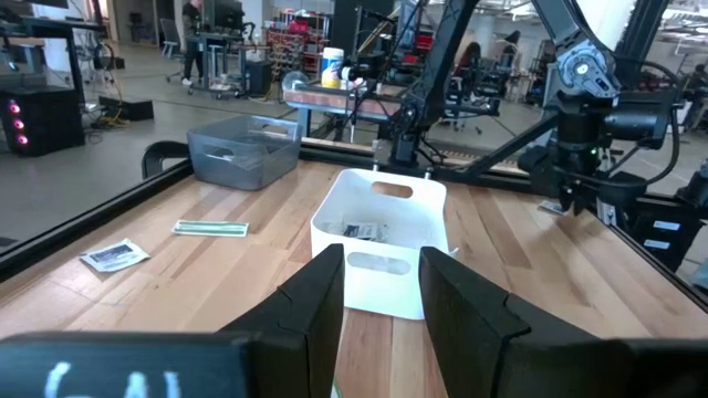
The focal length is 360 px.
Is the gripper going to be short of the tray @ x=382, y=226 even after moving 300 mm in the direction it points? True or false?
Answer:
true
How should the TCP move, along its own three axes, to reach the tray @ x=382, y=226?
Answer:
25 mm to the right / 147 mm down / 367 mm forward
